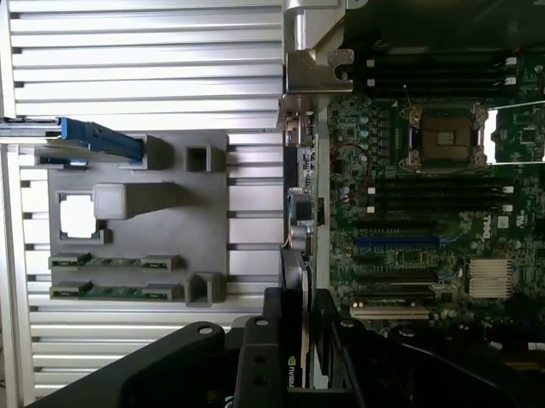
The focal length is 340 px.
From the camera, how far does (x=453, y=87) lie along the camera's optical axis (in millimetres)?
370

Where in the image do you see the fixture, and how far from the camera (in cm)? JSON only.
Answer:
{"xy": [143, 246], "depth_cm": 40.8}

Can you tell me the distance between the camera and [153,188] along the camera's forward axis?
339 millimetres

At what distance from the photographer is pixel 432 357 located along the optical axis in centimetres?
9.1

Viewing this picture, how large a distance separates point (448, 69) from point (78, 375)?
1.910 feet

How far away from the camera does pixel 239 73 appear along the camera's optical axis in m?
0.400

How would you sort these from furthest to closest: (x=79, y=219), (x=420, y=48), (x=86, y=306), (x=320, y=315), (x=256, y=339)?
(x=86, y=306) → (x=79, y=219) → (x=420, y=48) → (x=320, y=315) → (x=256, y=339)

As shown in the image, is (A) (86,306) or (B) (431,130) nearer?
(B) (431,130)

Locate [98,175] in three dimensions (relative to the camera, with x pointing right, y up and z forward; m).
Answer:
(-0.210, 0.035, 0.405)

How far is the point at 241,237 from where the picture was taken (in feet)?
1.347

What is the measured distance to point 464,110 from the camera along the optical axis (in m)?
0.371

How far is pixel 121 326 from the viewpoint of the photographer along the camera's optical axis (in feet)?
1.378

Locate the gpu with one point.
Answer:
(299, 255)

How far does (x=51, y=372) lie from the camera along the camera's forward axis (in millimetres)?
432

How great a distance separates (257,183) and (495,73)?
288 mm

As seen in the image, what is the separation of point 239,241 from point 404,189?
20.0cm

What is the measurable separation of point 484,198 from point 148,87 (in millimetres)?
409

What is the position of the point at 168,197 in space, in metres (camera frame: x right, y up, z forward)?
(-0.119, 0.007, 0.386)
